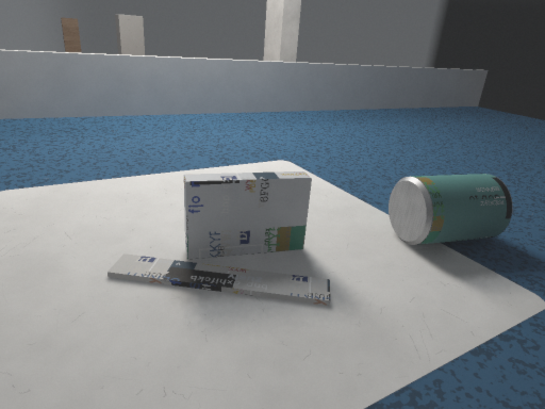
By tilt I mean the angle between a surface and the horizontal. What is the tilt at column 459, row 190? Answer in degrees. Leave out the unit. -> 33
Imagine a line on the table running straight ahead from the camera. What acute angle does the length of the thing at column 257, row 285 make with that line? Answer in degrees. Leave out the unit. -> 85
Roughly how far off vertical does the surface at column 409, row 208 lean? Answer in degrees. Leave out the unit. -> 0
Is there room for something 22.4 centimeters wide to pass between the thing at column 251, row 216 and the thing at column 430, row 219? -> no
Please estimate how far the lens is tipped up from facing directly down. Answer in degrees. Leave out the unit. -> 66
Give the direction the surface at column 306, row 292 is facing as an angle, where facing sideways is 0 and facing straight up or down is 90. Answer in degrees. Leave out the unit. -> 88
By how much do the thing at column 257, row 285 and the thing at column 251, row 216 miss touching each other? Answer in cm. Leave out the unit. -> 1.0
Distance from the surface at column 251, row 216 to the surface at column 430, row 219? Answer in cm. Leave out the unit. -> 17.8
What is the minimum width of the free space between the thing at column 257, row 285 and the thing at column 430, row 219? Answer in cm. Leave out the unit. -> 11.9
